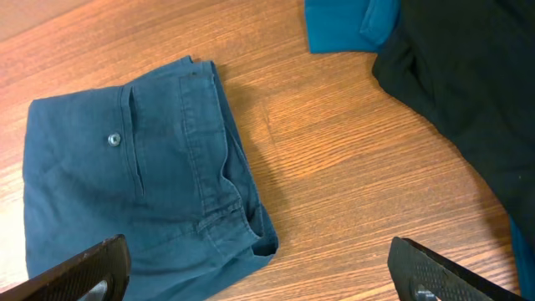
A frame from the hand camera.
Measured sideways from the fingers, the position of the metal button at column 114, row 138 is 15.8 centimeters left.
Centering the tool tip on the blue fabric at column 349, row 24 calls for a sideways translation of 9.8 centimeters right.
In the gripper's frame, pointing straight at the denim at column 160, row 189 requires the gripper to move down.
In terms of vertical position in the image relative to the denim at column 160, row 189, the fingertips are further down.
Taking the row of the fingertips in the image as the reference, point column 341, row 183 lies above it.
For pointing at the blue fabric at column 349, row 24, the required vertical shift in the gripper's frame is up.
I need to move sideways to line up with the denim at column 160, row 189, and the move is 10.3 centimeters left.
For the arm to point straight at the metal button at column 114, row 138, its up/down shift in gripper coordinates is 3.5 centimeters down.
